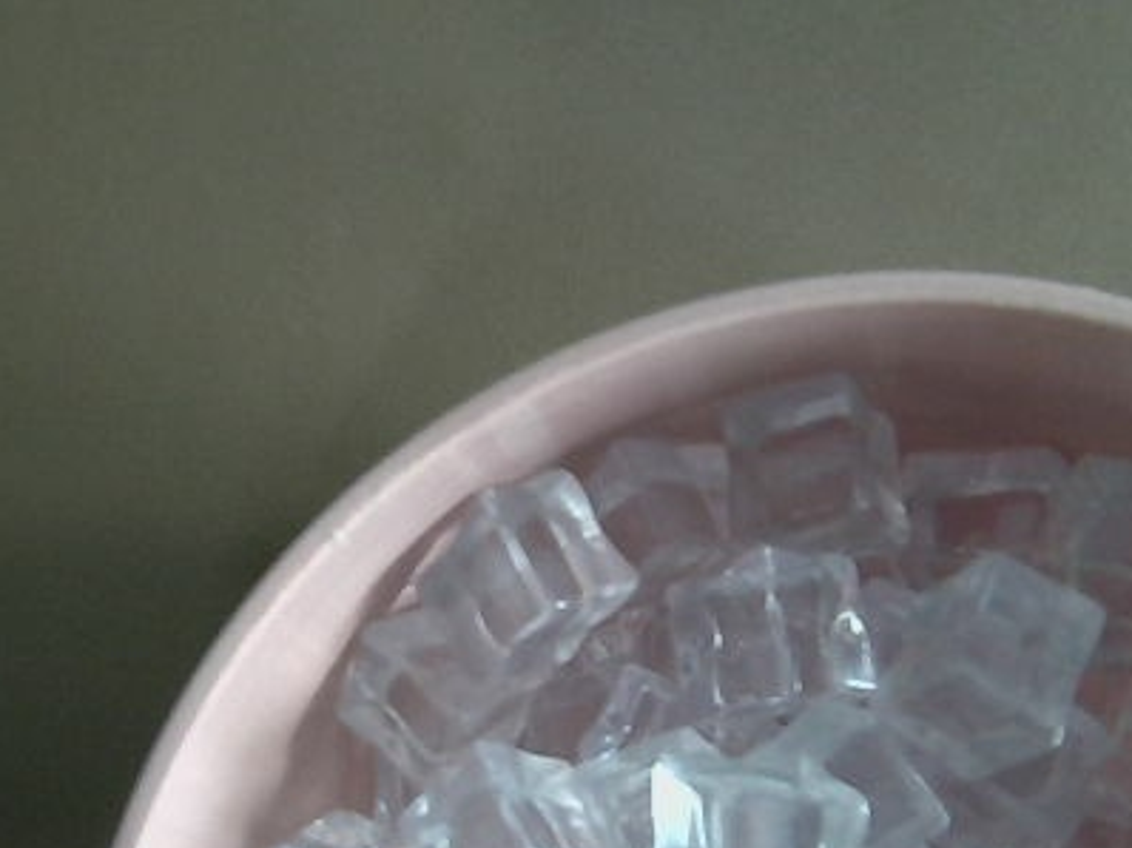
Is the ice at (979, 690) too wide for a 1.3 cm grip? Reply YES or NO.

YES

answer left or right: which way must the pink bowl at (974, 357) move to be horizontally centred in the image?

left

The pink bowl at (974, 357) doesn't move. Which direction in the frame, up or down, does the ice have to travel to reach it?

up

